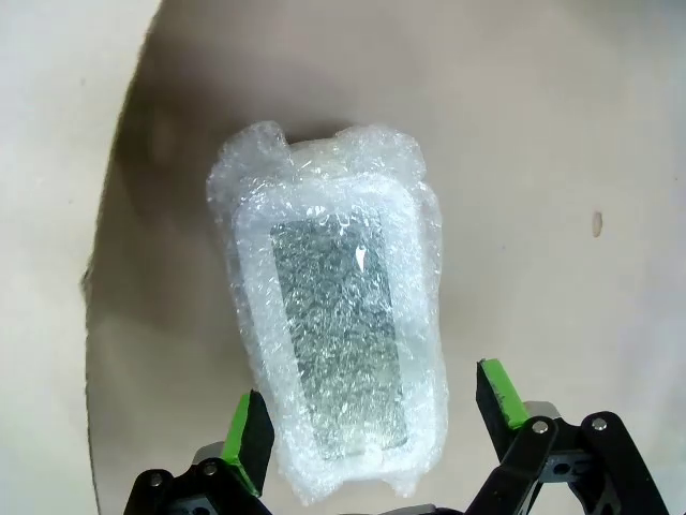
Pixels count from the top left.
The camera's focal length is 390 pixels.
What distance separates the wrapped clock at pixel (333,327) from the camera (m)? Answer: About 0.170 meters
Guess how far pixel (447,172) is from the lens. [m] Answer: About 0.221 meters
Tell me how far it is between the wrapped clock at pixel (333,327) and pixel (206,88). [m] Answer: About 0.139 meters
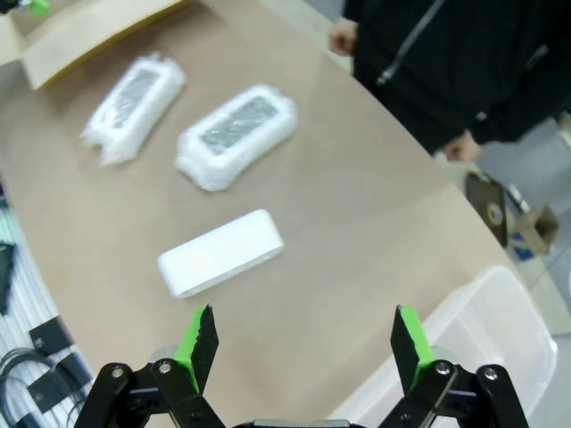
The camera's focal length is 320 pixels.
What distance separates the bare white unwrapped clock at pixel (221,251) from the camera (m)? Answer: About 0.337 meters
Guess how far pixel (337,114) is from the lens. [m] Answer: About 0.483 meters
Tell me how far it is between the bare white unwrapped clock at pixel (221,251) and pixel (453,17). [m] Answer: About 0.457 meters
